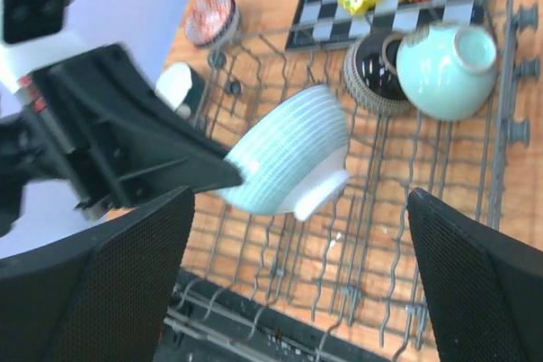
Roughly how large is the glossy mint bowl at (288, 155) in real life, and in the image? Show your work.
Actual size ≈ 9.1 cm
Edges: (234, 206), (345, 122)
Size in the image = √((345 − 234)² + (206 − 122)²) = 139 px
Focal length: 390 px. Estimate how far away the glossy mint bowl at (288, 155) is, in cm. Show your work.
Depth = focal length × actual size ÷ size in the image = 390 × 9.1 ÷ 139 = 25.5 cm
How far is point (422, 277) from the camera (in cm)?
12.9
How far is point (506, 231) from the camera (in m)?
0.41
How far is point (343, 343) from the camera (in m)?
0.46
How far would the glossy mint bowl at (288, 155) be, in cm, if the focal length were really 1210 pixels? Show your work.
Depth = focal length × actual size ÷ size in the image = 1210 × 9.1 ÷ 139 = 79.2 cm
